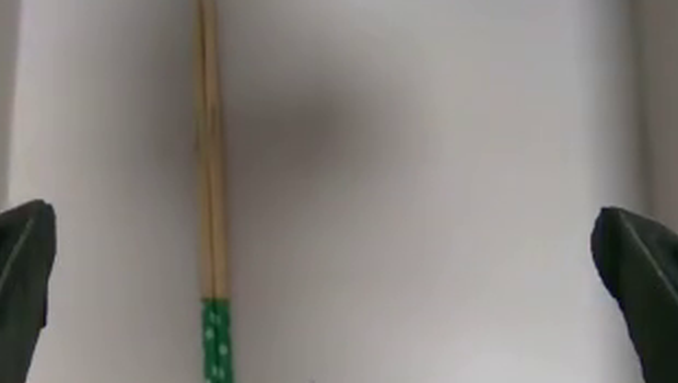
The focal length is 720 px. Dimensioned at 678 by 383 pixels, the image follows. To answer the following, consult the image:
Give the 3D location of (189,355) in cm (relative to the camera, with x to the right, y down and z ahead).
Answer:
(-7.3, 7.9, 33.7)

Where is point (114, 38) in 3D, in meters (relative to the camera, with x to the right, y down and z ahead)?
(-0.115, -0.078, 0.363)

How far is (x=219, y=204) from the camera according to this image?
34.8cm

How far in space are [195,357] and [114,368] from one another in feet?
0.13

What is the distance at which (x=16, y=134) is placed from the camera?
35.3 centimetres

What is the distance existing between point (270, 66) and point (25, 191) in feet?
0.45

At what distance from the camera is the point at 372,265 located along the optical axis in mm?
343

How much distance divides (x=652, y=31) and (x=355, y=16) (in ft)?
0.44

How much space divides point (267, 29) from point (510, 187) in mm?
142

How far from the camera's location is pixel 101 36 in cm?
36.3

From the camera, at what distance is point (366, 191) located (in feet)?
1.15

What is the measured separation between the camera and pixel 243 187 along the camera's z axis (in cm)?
35.0

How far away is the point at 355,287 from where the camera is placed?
342 millimetres

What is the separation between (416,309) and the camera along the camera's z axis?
340 mm

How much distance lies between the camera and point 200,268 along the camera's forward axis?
0.34 metres

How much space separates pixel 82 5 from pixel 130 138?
7.6 centimetres

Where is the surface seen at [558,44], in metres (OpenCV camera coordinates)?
(0.104, -0.070, 0.359)

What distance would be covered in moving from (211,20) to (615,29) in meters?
0.20
